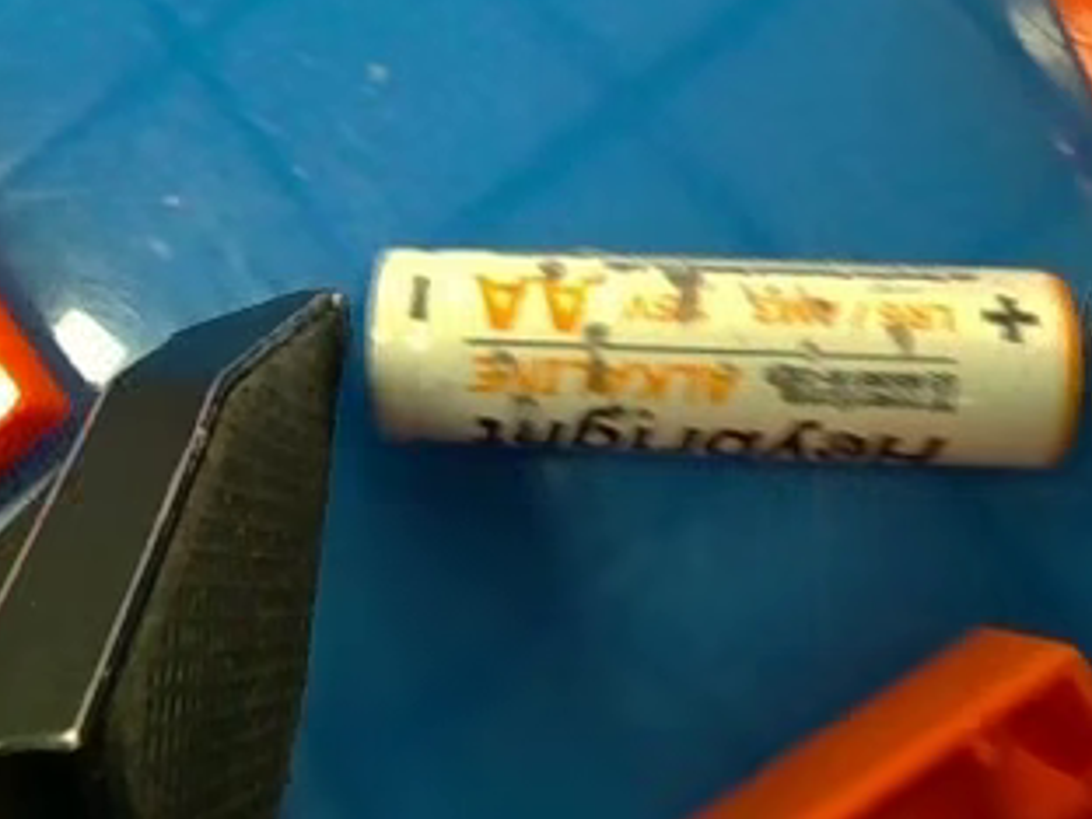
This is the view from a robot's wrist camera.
Prompt: Teleop here, how wide is the silver-grey battery so I can set the jaws in meters?
Response: 0.014 meters

Prompt: how far away is the silver-grey battery from the camera in this shot
Report lengths in meters.
Response: 0.099 meters

Prompt: Measure the silver-grey battery for me, longest side. Report lengths in meters.
Response: 0.052 meters

